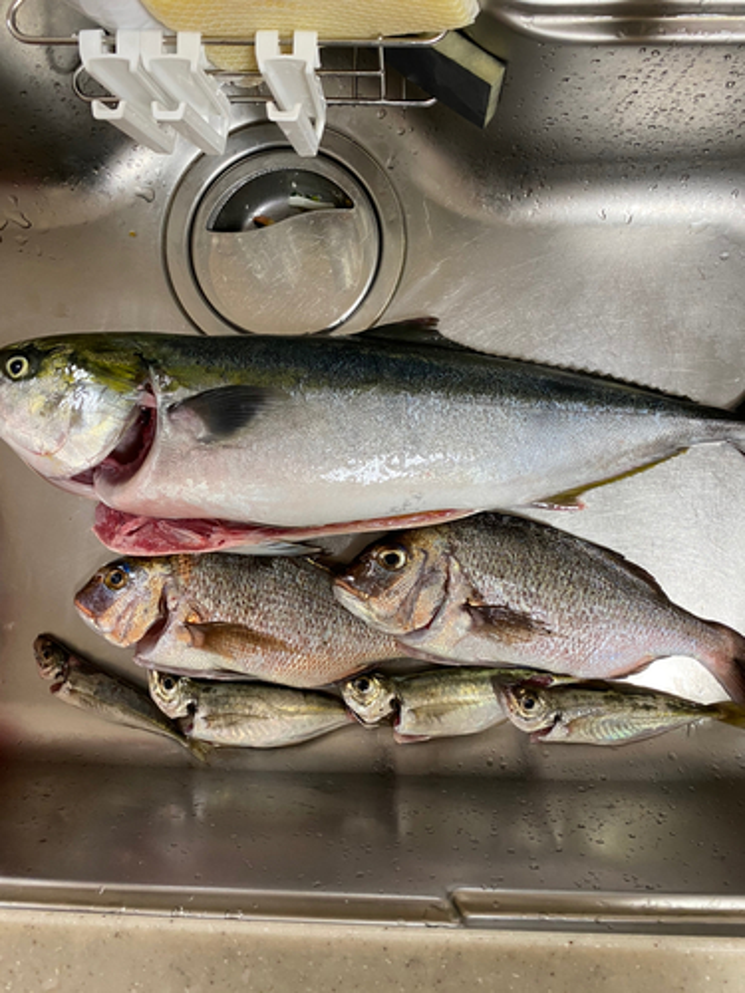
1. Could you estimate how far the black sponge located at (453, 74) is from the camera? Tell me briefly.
In camera coordinates, the black sponge located at (453, 74) has a depth of 63.0 cm.
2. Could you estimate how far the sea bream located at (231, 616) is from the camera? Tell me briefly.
In camera coordinates, the sea bream located at (231, 616) has a depth of 68.7 cm.
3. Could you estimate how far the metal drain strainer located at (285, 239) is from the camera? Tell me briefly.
In camera coordinates, the metal drain strainer located at (285, 239) has a depth of 73.4 cm.
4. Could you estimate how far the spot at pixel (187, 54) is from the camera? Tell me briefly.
In camera coordinates, the spot at pixel (187, 54) has a depth of 54.0 cm.
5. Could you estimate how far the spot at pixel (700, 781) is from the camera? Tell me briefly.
In camera coordinates, the spot at pixel (700, 781) has a depth of 73.3 cm.
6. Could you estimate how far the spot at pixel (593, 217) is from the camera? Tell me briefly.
In camera coordinates, the spot at pixel (593, 217) has a depth of 74.1 cm.
